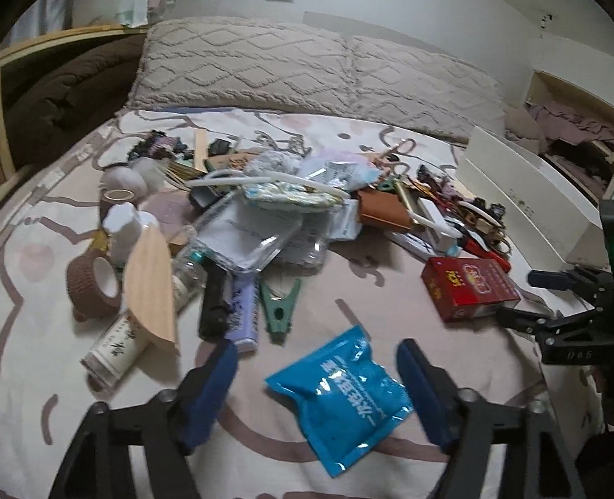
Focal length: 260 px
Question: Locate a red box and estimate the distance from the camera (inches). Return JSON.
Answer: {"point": [470, 287], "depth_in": 7.2}

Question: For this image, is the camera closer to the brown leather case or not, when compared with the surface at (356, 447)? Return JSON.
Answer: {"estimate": false}

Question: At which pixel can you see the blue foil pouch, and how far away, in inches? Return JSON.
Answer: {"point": [343, 398], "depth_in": 4.7}

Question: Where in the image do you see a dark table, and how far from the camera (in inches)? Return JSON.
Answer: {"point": null, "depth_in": null}

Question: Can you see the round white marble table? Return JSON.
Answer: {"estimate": false}

